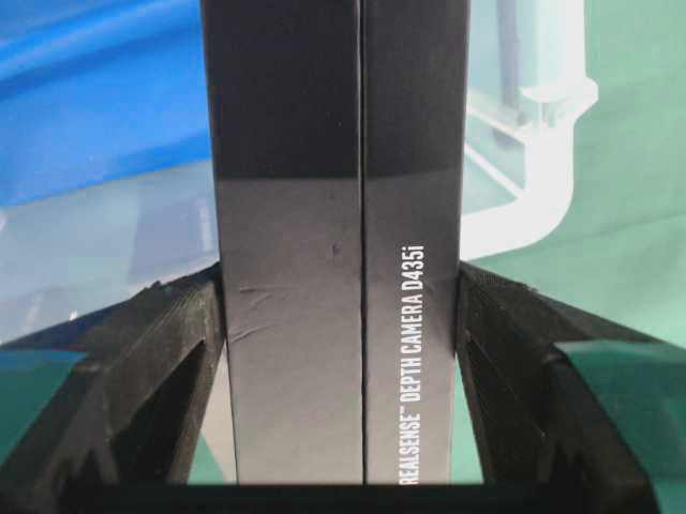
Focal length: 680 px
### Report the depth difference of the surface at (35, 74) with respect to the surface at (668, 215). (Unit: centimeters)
-13.4

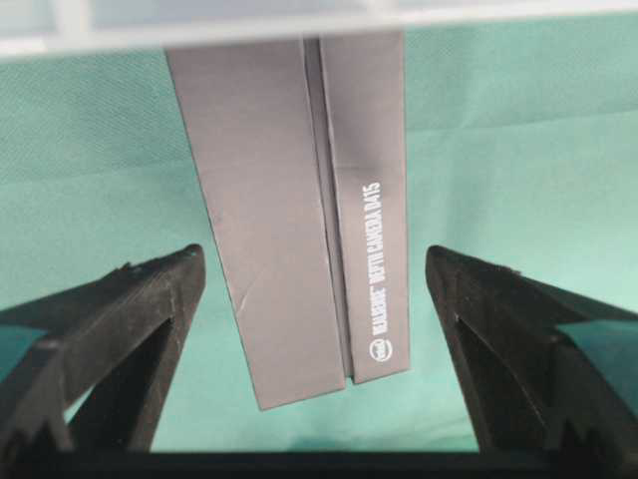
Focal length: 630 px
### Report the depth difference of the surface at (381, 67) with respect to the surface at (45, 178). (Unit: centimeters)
-9.0

